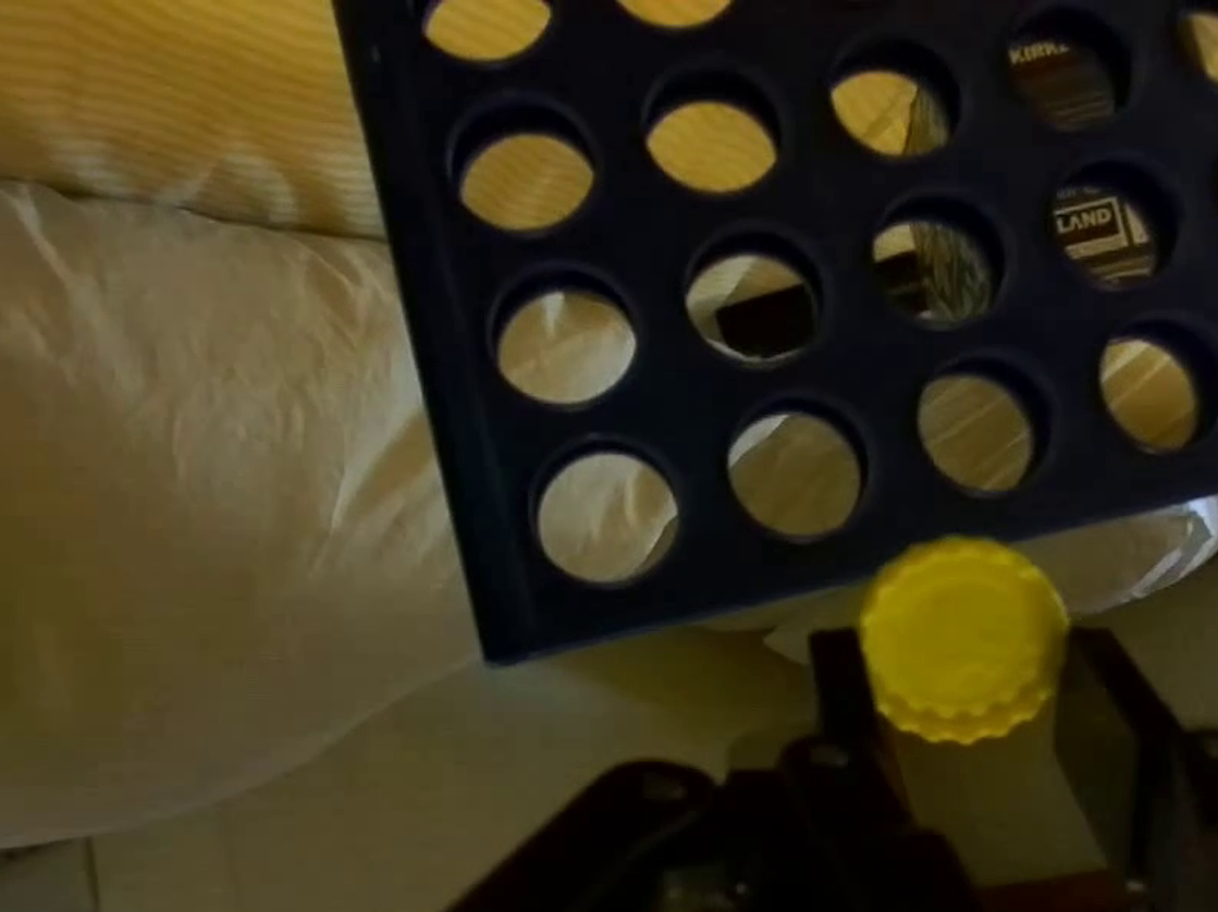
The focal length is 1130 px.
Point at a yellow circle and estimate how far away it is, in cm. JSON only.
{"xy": [963, 637], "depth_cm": 16.8}
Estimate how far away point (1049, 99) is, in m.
0.214
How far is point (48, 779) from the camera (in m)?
0.482
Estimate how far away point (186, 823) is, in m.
1.243
